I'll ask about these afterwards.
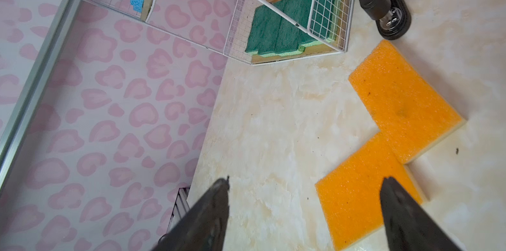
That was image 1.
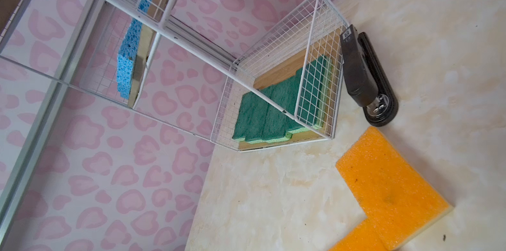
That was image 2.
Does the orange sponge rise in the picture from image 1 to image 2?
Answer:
no
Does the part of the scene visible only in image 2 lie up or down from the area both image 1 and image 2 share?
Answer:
up
